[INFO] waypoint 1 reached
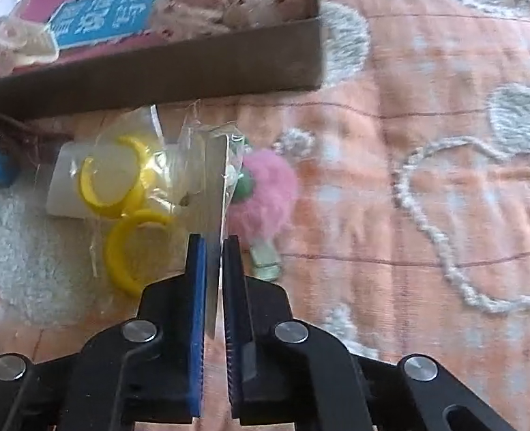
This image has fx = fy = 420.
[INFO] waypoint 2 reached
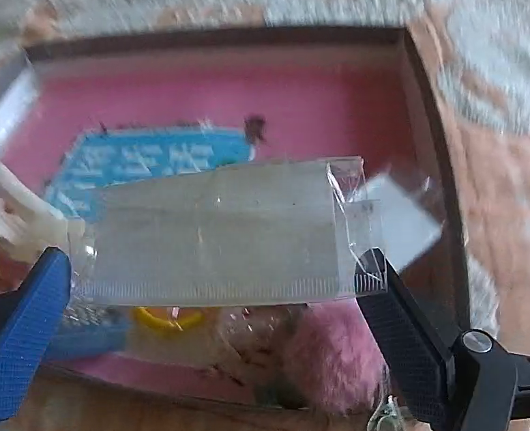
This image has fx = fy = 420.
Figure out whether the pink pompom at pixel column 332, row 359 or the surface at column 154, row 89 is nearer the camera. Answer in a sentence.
In the depth comparison of the surface at column 154, row 89 and the pink pompom at pixel column 332, row 359, the closer one is the pink pompom at pixel column 332, row 359.
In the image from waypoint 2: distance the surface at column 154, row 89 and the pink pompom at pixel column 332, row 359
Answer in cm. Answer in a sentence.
The direct distance between the surface at column 154, row 89 and the pink pompom at pixel column 332, row 359 works out to 23.1 centimetres.
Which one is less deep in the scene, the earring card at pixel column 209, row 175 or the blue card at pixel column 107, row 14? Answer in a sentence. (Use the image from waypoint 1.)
Of the earring card at pixel column 209, row 175 and the blue card at pixel column 107, row 14, the camera is closer to the earring card.
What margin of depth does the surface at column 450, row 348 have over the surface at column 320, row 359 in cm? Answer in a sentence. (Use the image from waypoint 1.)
The front-to-back separation from the surface at column 320, row 359 back to the surface at column 450, row 348 is 6.7 centimetres.
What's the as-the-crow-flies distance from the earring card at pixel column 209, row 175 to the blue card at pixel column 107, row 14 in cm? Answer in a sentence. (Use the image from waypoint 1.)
The actual distance between the earring card at pixel column 209, row 175 and the blue card at pixel column 107, row 14 is close to 22.2 centimetres.
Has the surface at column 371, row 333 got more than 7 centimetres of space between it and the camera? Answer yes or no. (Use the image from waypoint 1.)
Yes.
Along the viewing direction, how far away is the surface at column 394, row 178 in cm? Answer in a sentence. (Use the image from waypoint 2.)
Along the camera's viewing axis, the surface at column 394, row 178 is 17.8 centimetres out.
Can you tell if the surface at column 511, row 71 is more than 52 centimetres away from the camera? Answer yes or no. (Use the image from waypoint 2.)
No.
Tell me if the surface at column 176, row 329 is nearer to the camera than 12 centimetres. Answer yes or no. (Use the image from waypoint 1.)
Yes.
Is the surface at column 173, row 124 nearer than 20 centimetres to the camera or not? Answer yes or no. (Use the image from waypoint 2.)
No.
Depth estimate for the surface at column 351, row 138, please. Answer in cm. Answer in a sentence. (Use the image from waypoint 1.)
The estimated depth of the surface at column 351, row 138 from the camera is 19.5 centimetres.
